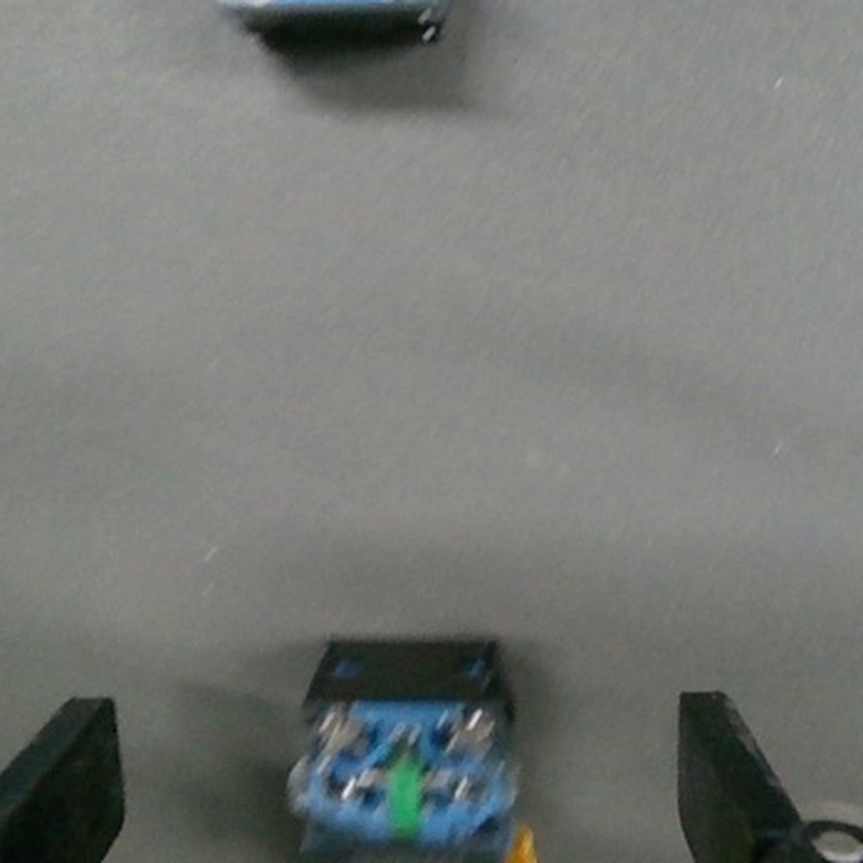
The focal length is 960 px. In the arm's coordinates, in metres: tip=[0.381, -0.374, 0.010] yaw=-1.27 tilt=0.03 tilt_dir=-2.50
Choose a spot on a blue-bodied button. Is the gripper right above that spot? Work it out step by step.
Blue-bodied button: at (401, 767)
Spot straight below the gripper: (402, 758)
Gap right in the image ≈ 0.000 m
Gap up in the image ≈ 0.004 m
Image right, in the arm's axes = (cos(yaw), sin(yaw)) = (cos(-1.27), sin(-1.27)) = (0.296, -0.955)
Image up, in the arm's axes = (-sin(yaw), cos(yaw)) = (0.955, 0.296)
Move = gap right · image right + gap up · image up = 0.000 · (0.296, -0.955) + 0.004 · (0.955, 0.296) = (0.004, 0.001) m
Goal = tip + move = (0.381, -0.374) + (0.004, 0.001) = (0.385, -0.373) m
Distance to move = √(0.004² + 0.001²) = 0.004 m
Lined up (within 0.02 m)? 0.004 < 0.02, so yes
